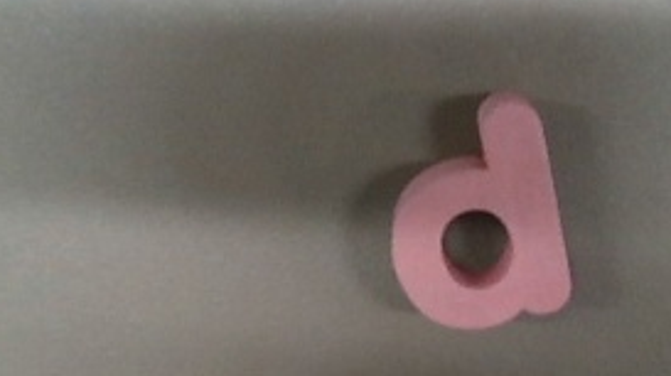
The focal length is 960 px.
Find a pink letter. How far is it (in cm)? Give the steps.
Location: (507, 185)
Opposite edges: (394, 228), (554, 199)
Size in pixels = √((554 - 394)² + (228 - 199)²) = 163 px
True size ≈ 2.4 cm
Distance from the camera = focal length × true size / size in pixels = 960 × 2.4 / 163 = 14.1 cm
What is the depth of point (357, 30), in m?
0.137
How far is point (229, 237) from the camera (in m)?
0.145
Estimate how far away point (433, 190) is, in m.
0.138
